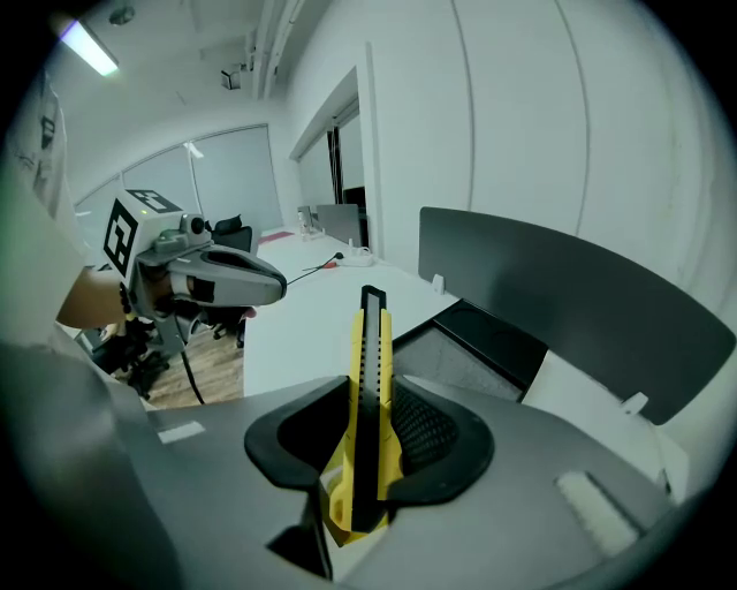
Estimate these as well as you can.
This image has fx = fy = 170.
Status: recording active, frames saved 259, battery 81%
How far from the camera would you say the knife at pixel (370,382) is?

around 4.5 inches

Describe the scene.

This is a fisheye view of a bright white office with a long white desk, dark grey divider panels and black office chairs. A grey gripper in the foreground has a yellow and black tool between its black fingers. On the left, a person's arm is beside another grey gripper topped with a white cube bearing black square markers.

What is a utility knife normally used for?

It is used for cutting things such as cardboard, paper or tape.

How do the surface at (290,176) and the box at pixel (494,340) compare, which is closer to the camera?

the box at pixel (494,340)

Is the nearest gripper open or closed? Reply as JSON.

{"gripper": "closed", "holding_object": true}

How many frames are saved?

There are 259 frames saved.

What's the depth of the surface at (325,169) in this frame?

around 60.7 inches

